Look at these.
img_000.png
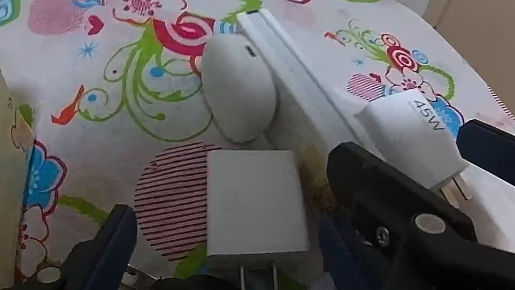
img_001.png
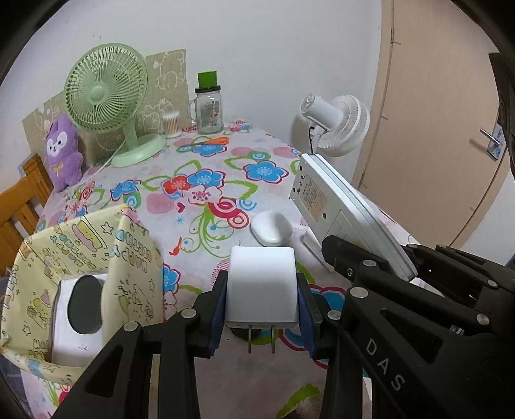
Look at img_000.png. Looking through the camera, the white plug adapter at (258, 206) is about twelve centimetres away.
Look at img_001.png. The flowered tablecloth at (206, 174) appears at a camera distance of thirty-six centimetres.
